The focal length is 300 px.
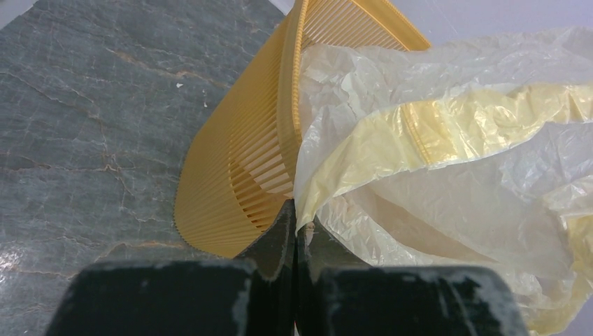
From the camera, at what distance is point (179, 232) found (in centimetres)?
39.2

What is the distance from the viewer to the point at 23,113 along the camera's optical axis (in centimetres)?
33.1

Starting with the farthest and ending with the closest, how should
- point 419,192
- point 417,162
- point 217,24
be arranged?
1. point 217,24
2. point 419,192
3. point 417,162

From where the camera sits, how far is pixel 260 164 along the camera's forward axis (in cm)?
21.9

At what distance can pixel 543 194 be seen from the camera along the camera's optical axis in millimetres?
189

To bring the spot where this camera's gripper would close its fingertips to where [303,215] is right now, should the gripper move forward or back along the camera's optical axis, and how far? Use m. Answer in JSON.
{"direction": "back", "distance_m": 0.036}

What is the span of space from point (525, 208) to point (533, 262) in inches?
1.47

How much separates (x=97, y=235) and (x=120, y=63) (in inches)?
9.15

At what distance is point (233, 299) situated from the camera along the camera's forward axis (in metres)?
0.031

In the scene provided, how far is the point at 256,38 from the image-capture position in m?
0.591

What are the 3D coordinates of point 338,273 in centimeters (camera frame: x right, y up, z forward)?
(0.4, -1.1, 3.3)

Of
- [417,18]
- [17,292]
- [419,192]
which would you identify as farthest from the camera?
[417,18]

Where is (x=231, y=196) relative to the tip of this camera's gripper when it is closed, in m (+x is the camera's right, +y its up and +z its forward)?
(-0.059, -0.005, 0.112)

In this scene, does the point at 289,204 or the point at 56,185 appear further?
the point at 56,185

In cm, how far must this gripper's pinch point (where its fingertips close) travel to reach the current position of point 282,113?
6.1

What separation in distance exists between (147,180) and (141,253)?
91 mm

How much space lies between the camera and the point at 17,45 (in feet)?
1.129

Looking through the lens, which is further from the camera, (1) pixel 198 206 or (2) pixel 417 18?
(2) pixel 417 18

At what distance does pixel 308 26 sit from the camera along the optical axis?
1.007ft

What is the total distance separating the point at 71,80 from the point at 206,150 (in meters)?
0.202

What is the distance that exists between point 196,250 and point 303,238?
0.351 meters

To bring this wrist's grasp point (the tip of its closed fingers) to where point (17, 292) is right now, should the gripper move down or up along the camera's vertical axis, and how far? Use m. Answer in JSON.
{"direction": "down", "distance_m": 0.100}

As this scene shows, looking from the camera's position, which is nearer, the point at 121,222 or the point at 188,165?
the point at 121,222

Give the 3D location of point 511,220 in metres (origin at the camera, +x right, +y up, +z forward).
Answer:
(0.134, -0.033, 0.191)

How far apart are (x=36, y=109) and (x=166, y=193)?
0.551 feet

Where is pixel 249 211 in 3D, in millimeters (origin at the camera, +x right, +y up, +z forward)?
(-42, -34, 246)

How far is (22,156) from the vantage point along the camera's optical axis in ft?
1.047
